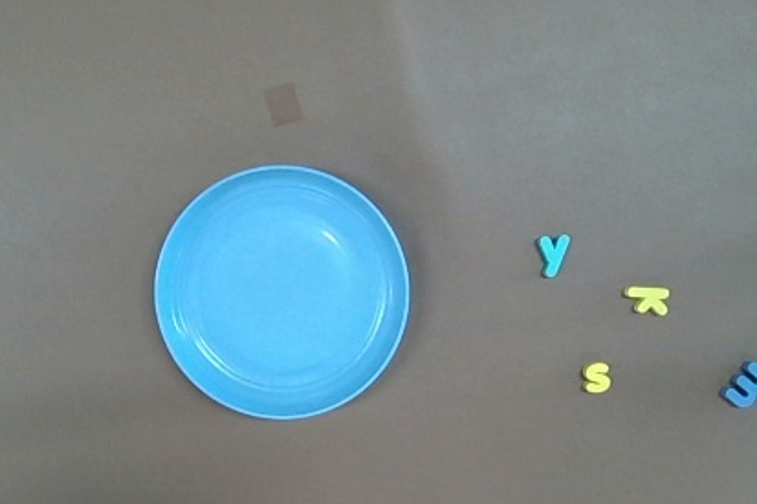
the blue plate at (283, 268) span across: 20 cm.
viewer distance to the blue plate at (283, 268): 57 cm.
